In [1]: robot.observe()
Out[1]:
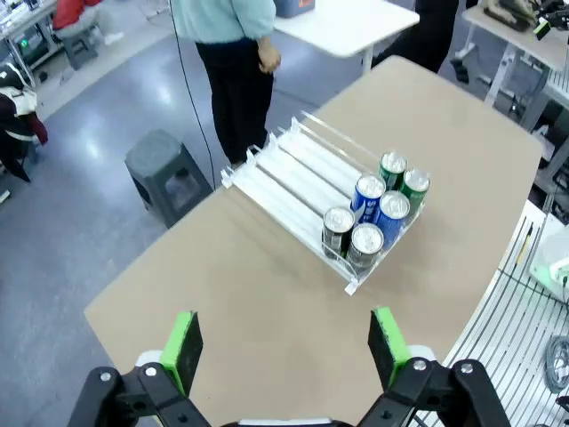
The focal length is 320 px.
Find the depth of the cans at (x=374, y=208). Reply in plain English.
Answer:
The cans at (x=374, y=208) sits 54.2 centimetres from the camera.
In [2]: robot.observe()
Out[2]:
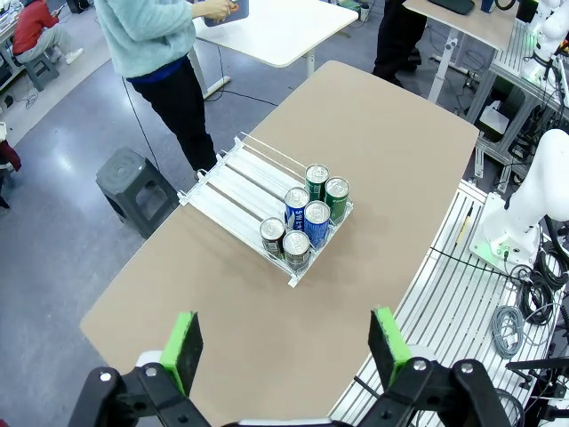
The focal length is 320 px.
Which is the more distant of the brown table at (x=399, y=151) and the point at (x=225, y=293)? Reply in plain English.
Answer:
Of the brown table at (x=399, y=151) and the point at (x=225, y=293), the one sitting further away is the brown table at (x=399, y=151).
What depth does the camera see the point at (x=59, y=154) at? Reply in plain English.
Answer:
The point at (x=59, y=154) sits 216.2 centimetres from the camera.
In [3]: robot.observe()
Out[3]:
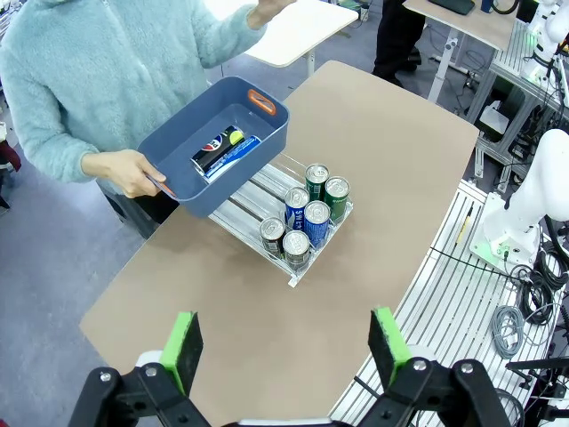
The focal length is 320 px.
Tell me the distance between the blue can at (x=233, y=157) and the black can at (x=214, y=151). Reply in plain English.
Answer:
The real-world distance between the blue can at (x=233, y=157) and the black can at (x=214, y=151) is approximately 4.3 centimetres.
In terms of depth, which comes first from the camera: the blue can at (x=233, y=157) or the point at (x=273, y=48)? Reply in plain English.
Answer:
Between the blue can at (x=233, y=157) and the point at (x=273, y=48), the one more in the foreground is the blue can at (x=233, y=157).
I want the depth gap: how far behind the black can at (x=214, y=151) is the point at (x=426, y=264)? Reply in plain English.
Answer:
Subtracting the depth of the black can at (x=214, y=151) from that of the point at (x=426, y=264) gives 19.4 centimetres.
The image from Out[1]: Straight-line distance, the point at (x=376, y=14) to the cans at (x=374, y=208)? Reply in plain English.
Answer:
In the real scene, the point at (x=376, y=14) and the cans at (x=374, y=208) are separated by 108.4 centimetres, point to point.
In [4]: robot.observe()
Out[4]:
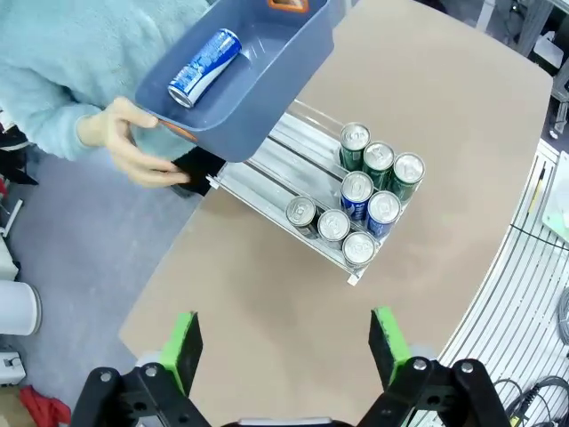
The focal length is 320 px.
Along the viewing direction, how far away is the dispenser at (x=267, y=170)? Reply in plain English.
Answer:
The distance from the camera to the dispenser at (x=267, y=170) is 68.2 centimetres.
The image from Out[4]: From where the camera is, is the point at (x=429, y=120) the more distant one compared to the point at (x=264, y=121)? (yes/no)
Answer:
Yes.
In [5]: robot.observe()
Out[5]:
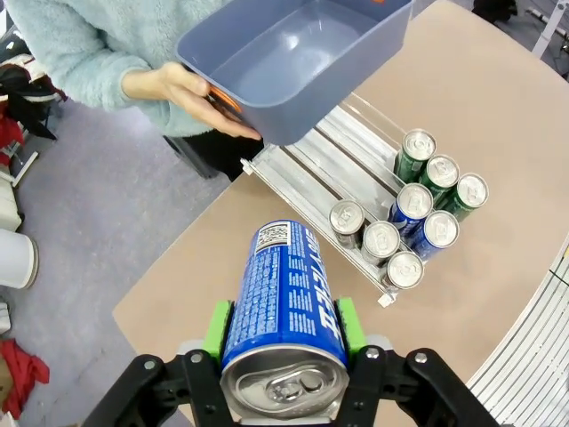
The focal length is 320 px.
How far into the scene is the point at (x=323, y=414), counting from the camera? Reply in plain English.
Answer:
Looking through the camera, the point at (x=323, y=414) is about 10.6 centimetres away.
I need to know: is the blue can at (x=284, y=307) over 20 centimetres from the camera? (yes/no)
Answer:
No.
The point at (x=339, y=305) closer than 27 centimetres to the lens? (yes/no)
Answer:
Yes.
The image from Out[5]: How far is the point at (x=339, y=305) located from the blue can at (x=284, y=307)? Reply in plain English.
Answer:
Going straight from the point at (x=339, y=305) to the blue can at (x=284, y=307) covers 3.3 centimetres.
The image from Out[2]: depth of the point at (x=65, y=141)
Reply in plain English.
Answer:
The point at (x=65, y=141) appears at a camera distance of 223.2 centimetres.
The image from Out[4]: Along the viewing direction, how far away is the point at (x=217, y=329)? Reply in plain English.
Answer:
The point at (x=217, y=329) has a depth from the camera of 62.7 centimetres.
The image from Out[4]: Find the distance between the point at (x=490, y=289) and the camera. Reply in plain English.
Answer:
The point at (x=490, y=289) lies at roughly 65.0 centimetres from the camera.
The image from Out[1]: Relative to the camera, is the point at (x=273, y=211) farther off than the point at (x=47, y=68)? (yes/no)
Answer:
No.
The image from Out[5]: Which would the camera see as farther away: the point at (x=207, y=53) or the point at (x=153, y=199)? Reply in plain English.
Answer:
Between the point at (x=153, y=199) and the point at (x=207, y=53), the one that lies farther from the camera is the point at (x=153, y=199).
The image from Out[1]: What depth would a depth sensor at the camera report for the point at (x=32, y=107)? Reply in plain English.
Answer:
From the lens, the point at (x=32, y=107) is about 172.1 centimetres away.
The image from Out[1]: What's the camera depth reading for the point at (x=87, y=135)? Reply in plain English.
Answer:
The camera sees the point at (x=87, y=135) at a depth of 217.8 centimetres.
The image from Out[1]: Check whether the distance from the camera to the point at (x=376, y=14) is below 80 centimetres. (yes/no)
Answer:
No.
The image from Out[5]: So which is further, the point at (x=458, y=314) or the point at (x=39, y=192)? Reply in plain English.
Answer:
Checking the point at (x=458, y=314) against the point at (x=39, y=192), the farther from the camera turns out to be the point at (x=39, y=192).
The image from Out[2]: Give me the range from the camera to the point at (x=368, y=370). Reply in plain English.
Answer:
Measured from the camera, the point at (x=368, y=370) is 71.7 centimetres away.
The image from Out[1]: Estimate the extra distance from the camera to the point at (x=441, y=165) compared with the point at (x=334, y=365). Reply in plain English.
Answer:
Measured from the camera, the point at (x=441, y=165) sits behind the point at (x=334, y=365) by 20.2 centimetres.
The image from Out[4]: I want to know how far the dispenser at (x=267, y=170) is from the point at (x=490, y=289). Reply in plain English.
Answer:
The actual distance between the dispenser at (x=267, y=170) and the point at (x=490, y=289) is close to 60.4 centimetres.
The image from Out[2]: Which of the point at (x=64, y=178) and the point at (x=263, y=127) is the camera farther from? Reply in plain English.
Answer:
Between the point at (x=64, y=178) and the point at (x=263, y=127), the greater distance from the camera belongs to the point at (x=64, y=178).
